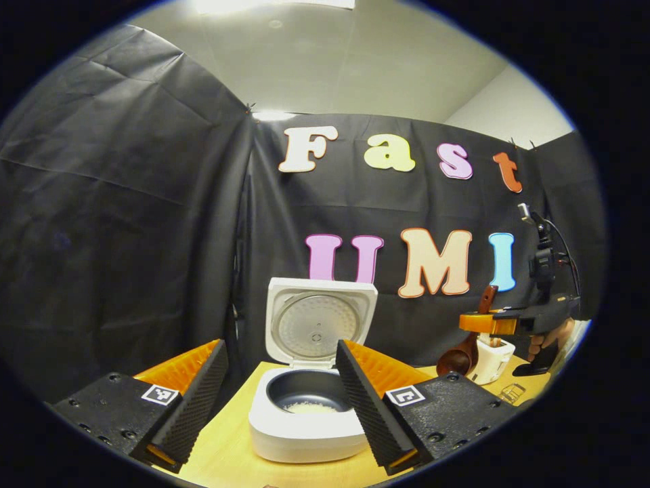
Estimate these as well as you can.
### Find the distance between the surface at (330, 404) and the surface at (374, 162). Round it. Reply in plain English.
The estimated distance from the surface at (374, 162) to the surface at (330, 404) is 0.98 meters.

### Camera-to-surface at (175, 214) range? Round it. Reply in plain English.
In camera coordinates, the surface at (175, 214) has a depth of 0.51 meters.

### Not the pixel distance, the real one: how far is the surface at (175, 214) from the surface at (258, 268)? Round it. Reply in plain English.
Between the surface at (175, 214) and the surface at (258, 268), the distance is 0.43 meters.

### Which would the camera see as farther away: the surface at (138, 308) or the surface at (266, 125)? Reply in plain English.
Between the surface at (138, 308) and the surface at (266, 125), the one lying at greater depth is the surface at (266, 125).

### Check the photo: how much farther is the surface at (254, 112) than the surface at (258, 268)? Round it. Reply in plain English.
The distance from the camera to the surface at (254, 112) exceeds that to the surface at (258, 268) by 0.16 meters.

